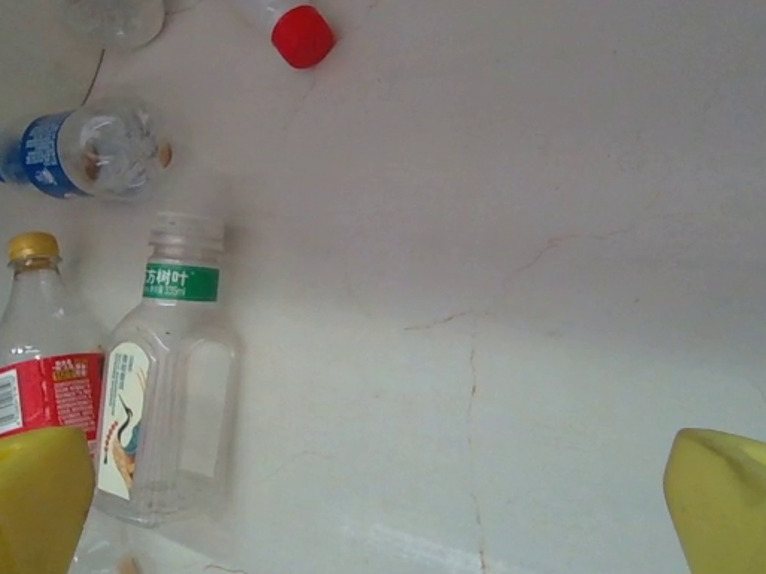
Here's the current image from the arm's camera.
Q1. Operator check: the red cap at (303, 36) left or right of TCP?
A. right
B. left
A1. B

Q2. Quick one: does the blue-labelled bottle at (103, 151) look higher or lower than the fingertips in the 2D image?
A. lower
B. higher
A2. B

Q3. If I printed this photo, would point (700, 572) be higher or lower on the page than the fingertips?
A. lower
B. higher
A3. A

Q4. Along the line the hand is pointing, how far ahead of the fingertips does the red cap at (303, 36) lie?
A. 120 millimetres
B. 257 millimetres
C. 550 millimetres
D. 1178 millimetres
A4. B

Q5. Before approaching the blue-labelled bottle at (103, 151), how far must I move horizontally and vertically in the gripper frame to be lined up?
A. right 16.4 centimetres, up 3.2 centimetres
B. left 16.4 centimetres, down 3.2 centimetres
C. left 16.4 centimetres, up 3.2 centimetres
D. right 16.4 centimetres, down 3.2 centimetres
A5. B

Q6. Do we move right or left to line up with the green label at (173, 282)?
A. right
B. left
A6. B

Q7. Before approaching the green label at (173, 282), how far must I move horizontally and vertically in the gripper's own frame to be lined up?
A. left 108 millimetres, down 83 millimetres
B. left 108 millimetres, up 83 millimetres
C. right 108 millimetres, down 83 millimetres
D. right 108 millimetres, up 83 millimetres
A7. A

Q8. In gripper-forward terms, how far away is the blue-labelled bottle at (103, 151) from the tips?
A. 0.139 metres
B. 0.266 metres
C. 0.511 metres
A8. B

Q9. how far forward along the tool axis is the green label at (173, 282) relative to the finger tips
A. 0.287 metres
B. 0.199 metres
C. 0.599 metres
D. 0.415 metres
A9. B

